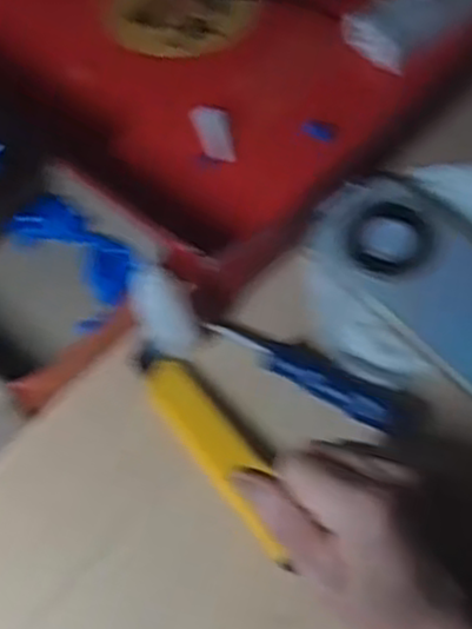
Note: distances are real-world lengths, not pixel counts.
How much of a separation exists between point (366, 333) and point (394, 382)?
0.113 ft

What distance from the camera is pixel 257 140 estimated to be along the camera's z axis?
561 millimetres

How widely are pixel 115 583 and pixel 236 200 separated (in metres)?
0.239

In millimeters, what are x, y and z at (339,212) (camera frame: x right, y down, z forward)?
(62, -60, 514)

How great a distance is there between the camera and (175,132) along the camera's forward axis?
22.65 inches

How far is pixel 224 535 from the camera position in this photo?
43.2cm

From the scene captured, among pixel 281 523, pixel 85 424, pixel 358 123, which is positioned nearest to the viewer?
pixel 281 523

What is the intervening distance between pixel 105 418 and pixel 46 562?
0.268 ft

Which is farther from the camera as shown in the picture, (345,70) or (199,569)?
(345,70)

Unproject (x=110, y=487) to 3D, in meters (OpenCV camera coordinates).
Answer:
(-0.066, 0.092, 0.452)

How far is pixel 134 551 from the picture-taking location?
1.432 feet

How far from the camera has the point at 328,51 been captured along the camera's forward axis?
595 mm

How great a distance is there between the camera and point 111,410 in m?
0.471

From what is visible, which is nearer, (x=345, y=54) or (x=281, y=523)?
(x=281, y=523)

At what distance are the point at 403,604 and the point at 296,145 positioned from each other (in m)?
0.309

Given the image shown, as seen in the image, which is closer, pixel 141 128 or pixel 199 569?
pixel 199 569

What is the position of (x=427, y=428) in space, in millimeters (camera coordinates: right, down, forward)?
(102, 60, 443)

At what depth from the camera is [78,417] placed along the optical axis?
1.546 feet

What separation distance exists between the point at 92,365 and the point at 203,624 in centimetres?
15.5

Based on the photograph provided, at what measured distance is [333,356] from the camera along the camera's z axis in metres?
0.478

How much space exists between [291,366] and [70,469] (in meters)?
0.132

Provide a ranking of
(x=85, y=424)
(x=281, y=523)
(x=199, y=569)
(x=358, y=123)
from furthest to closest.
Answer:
1. (x=358, y=123)
2. (x=85, y=424)
3. (x=199, y=569)
4. (x=281, y=523)

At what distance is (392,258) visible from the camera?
19.56 inches
